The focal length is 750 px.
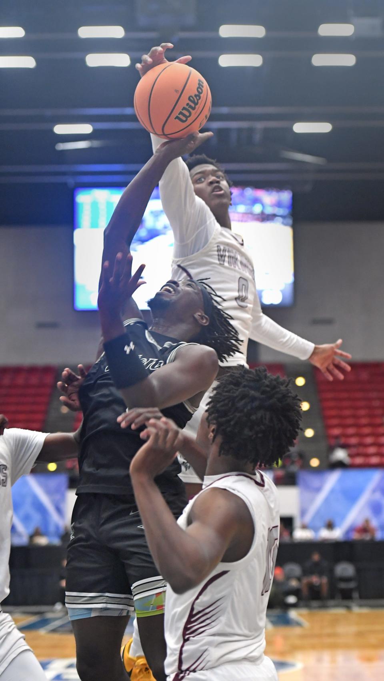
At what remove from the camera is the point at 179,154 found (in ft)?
9.40

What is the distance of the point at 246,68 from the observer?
500 inches

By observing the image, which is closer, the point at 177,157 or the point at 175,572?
the point at 175,572

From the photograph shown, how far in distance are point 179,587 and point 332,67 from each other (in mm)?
12239

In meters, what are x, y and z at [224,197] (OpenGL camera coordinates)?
(0.17, 0.75, -3.93)

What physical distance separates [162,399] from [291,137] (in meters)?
13.4

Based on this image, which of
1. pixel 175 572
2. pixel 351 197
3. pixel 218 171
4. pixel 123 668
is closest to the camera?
pixel 175 572

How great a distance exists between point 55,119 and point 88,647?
13188 millimetres

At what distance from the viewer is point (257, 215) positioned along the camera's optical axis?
15.5 metres

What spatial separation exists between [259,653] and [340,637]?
23.2ft

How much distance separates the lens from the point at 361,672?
6.65 m

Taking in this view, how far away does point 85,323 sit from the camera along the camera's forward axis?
1694cm

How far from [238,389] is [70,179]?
1442 centimetres

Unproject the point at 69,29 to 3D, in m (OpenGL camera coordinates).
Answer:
(-1.86, 4.72, -11.37)

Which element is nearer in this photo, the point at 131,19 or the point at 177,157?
the point at 177,157

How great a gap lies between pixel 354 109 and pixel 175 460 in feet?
39.7

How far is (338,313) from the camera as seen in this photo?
1717 cm

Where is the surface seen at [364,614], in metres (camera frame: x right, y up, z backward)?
(2.40, -3.82, -10.42)

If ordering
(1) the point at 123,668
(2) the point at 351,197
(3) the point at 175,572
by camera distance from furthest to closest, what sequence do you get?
(2) the point at 351,197, (1) the point at 123,668, (3) the point at 175,572

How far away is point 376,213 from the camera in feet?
57.0

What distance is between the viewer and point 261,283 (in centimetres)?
1548

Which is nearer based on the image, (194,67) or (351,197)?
(194,67)

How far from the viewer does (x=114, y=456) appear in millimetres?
2520
